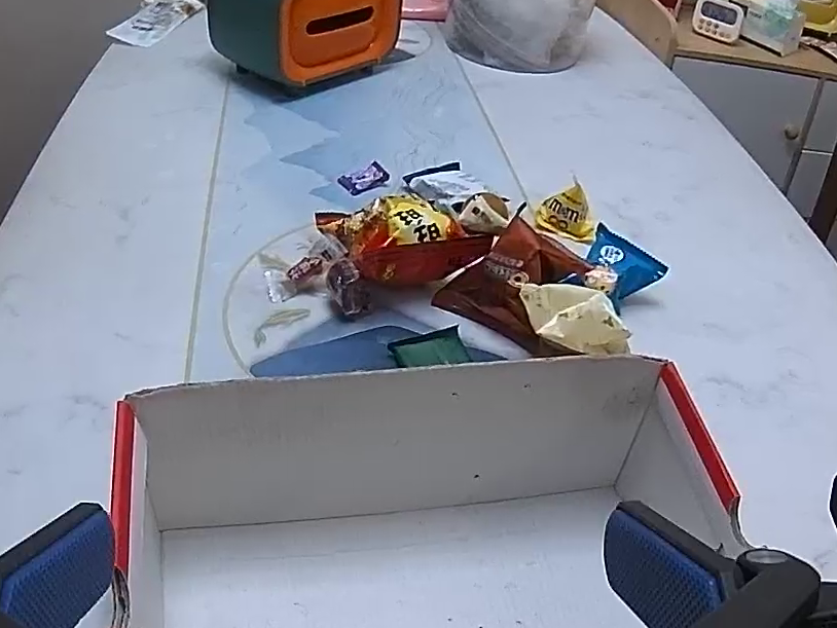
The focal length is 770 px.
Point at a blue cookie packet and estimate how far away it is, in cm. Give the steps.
Position in the image: (634, 269)
Opposite edges: (590, 250), (645, 287)
Apparent size = sqrt((645 - 590)**2 + (287 - 250)**2) = 66 px
Real size ~ 5.3 cm
Depth = focal length * real size / apparent size = 770 * 5.3 / 66 = 61.8 cm
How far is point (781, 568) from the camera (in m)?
0.087
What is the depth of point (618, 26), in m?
1.138
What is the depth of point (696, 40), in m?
1.056
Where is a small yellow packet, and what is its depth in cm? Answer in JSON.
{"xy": [566, 214], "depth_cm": 65.8}
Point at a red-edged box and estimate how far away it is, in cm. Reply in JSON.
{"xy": [383, 548], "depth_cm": 41.8}
